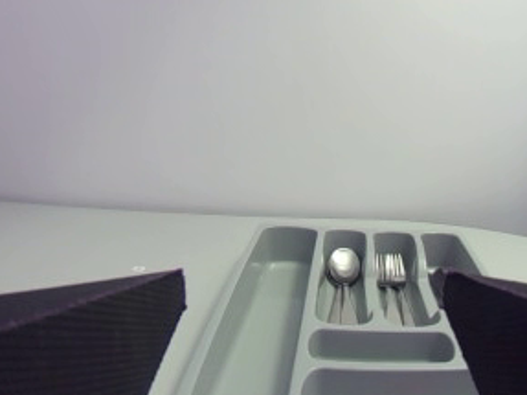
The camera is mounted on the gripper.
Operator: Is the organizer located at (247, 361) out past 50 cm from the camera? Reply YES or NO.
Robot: NO
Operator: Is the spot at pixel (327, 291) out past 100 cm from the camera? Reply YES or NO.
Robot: NO
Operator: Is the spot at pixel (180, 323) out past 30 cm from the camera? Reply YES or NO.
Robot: YES
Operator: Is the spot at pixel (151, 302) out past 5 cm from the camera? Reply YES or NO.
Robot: YES
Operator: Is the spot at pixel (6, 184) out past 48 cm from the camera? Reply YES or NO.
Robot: YES
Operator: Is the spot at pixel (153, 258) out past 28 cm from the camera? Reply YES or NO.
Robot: YES
